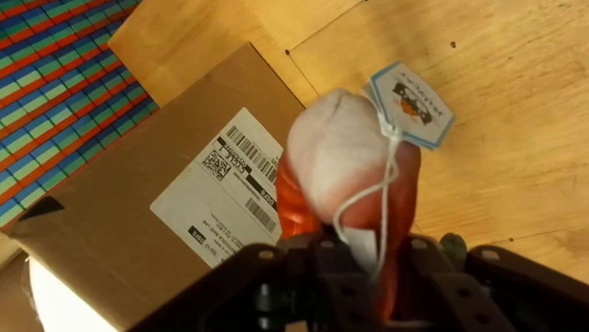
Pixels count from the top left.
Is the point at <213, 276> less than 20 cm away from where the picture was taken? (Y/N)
Y
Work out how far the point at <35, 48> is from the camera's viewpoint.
74.6 cm
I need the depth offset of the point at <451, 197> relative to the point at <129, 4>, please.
-45.2 cm
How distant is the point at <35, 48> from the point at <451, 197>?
73.1 cm
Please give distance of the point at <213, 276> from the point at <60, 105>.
77.0 cm
